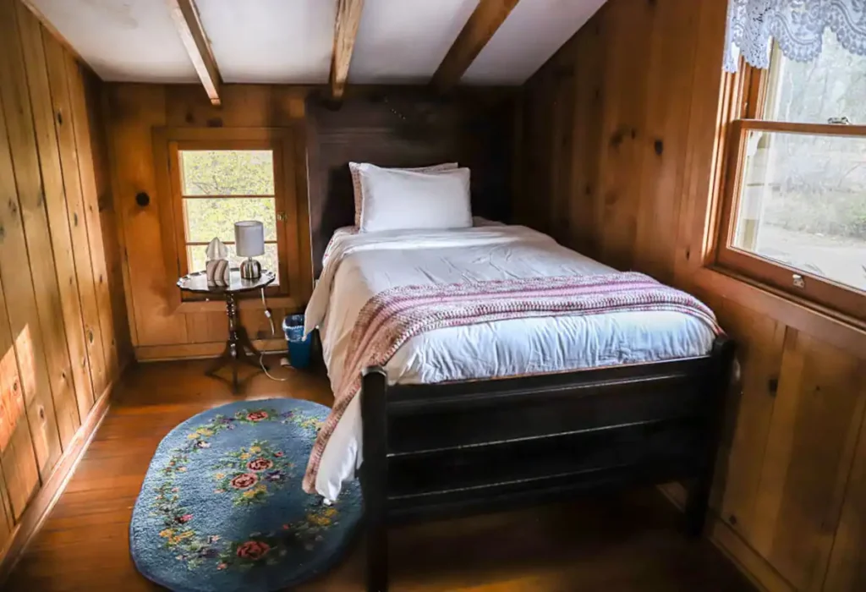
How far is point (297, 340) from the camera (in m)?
3.492
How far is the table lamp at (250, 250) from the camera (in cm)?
323.4
